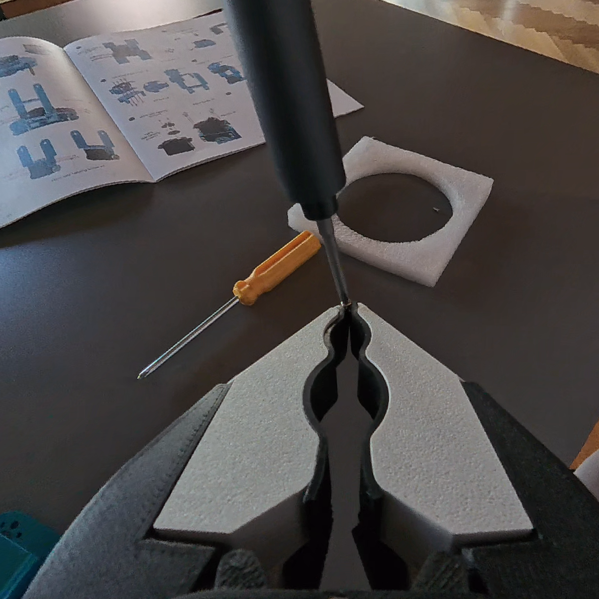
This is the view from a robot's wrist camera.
1. Report the depth value at the point at [225, 67]. Roughly is fine. Reply in plain English.
The photo places the point at [225, 67] at a depth of 0.48 m.
2. Let me check the distance from the point at [225, 67] to the point at [88, 351]. Roughly is fine. Reply in plain English.
The distance from the point at [225, 67] to the point at [88, 351] is 0.36 m.
3. How far does the point at [45, 449] lie from the point of view of this shot? Roughly is fine. Reply in plain English.
Seen from the camera, the point at [45, 449] lies at a depth of 0.22 m.
